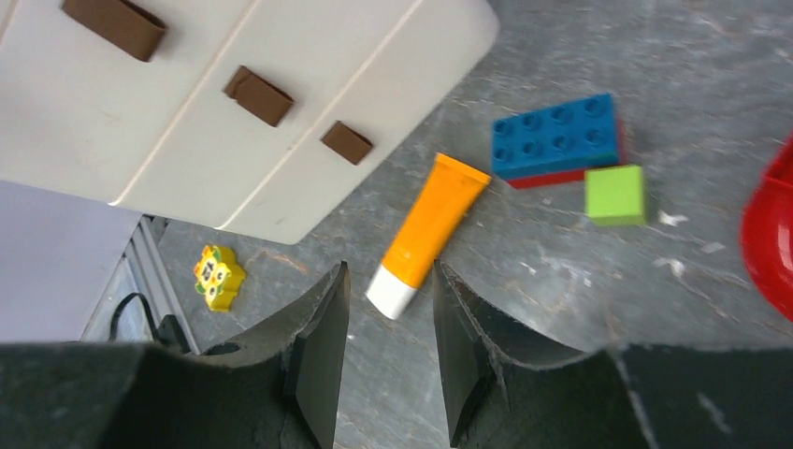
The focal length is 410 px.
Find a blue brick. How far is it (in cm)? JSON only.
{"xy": [555, 139], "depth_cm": 20.9}
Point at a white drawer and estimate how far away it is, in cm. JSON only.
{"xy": [307, 41], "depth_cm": 23.3}
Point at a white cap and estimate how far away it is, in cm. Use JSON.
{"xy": [389, 294], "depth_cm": 28.2}
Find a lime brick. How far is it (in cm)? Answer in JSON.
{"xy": [615, 184], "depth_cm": 20.2}
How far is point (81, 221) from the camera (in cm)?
58.4
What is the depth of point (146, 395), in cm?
3.3
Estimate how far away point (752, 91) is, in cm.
19.6
